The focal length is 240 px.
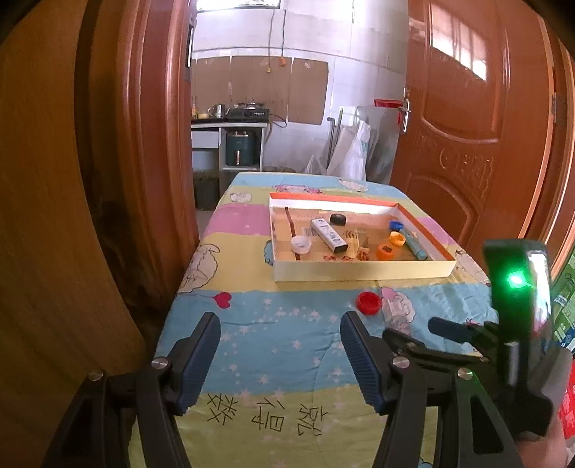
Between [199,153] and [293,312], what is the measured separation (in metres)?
1.953

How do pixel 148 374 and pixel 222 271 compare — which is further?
pixel 222 271

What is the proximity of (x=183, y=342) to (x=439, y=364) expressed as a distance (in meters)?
0.150

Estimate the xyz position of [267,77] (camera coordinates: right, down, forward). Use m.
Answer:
(-0.168, -1.447, 1.801)

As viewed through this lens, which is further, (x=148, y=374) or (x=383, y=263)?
(x=383, y=263)

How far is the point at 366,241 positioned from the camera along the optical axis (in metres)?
0.382

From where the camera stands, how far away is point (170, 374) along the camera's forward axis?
6.4 centimetres

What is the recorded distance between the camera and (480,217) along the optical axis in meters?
0.584

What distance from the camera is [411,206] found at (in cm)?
60.5

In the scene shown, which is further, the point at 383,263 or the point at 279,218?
the point at 279,218

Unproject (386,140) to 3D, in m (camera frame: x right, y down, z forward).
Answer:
(0.752, -0.721, 1.580)

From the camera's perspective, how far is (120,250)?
17.6 centimetres

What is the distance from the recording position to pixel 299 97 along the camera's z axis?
6.273 ft

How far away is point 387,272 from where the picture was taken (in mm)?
301

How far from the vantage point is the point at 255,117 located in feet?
5.041

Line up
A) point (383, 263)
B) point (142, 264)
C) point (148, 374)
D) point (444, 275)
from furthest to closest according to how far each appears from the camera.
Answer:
point (444, 275), point (383, 263), point (142, 264), point (148, 374)

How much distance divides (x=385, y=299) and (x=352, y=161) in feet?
4.596

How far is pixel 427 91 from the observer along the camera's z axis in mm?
778

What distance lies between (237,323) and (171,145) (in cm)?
21.2

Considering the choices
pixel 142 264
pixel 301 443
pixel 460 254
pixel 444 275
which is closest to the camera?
pixel 301 443

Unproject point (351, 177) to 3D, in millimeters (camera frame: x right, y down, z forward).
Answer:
(435, -394, 1543)

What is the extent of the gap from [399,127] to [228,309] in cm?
124.9

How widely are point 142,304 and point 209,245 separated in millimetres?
152
